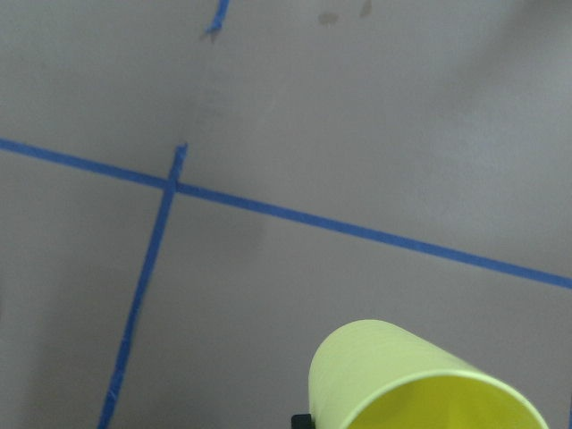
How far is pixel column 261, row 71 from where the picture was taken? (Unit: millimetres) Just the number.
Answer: 400
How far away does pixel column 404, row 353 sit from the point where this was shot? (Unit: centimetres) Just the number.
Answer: 15.3
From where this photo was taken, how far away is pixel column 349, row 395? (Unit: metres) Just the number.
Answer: 0.136
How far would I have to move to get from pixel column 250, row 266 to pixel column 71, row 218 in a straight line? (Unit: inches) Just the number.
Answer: 6.4
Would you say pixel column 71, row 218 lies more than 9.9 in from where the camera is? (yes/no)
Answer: Yes.
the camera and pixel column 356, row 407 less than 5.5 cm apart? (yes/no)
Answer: No.
